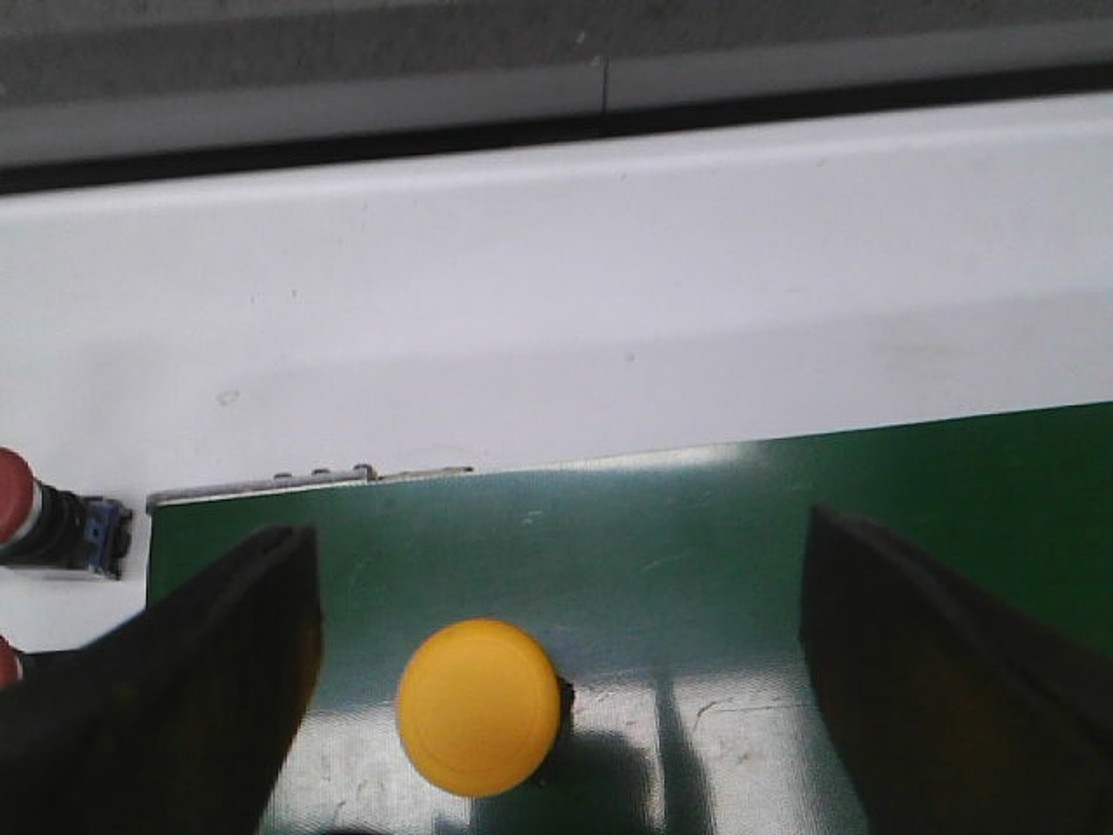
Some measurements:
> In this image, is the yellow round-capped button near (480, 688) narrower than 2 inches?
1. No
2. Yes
2
